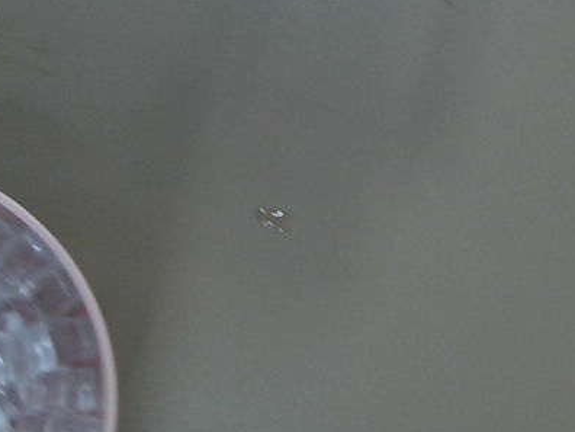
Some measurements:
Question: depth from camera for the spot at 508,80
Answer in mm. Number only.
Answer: 371

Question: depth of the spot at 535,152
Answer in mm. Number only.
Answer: 372

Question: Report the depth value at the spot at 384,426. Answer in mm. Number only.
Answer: 364

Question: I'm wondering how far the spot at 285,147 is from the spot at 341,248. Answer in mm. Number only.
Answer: 62

